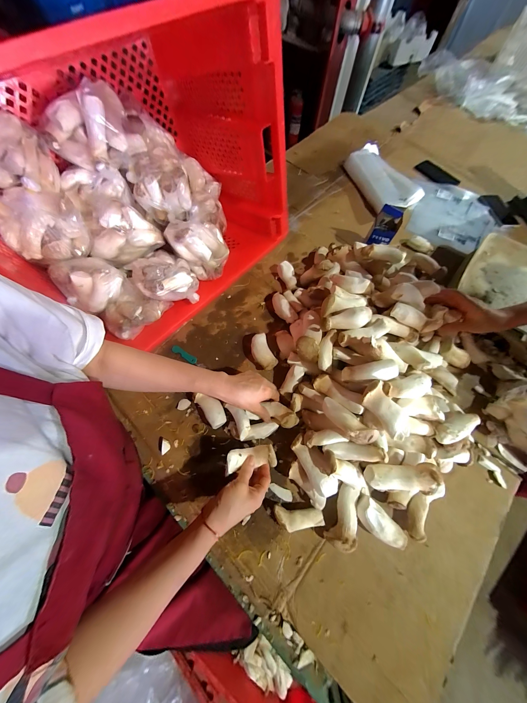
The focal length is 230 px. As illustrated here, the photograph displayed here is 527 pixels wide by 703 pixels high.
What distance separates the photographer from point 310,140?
3.052 feet

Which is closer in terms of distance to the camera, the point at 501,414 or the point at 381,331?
the point at 381,331

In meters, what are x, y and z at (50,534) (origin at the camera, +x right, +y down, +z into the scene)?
(-0.187, 0.161, 0.199)

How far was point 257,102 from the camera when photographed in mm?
461

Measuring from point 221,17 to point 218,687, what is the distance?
1.63 metres

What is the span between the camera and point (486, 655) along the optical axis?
914 millimetres

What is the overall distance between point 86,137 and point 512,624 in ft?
7.38

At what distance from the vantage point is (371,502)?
407 mm

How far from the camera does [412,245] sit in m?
0.72

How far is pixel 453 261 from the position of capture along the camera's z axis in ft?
2.31

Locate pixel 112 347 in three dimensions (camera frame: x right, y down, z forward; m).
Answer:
(-0.247, -0.007, 0.368)

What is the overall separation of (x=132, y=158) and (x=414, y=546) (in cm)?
99.6

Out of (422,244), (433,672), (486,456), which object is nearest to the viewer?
(433,672)

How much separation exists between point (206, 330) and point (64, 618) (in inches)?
19.06

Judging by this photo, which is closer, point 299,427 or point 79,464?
point 79,464

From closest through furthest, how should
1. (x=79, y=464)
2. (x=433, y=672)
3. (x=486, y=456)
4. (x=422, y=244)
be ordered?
(x=79, y=464), (x=433, y=672), (x=486, y=456), (x=422, y=244)

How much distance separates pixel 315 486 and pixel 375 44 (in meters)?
2.38

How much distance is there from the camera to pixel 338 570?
1.329ft

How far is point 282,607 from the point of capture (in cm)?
38.0

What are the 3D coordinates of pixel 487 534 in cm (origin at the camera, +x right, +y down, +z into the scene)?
(42.7, 34.7, 42.9)

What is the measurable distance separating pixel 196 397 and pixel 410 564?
0.51 m

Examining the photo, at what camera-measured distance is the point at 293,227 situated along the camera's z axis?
0.75 metres

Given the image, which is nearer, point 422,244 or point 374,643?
point 374,643
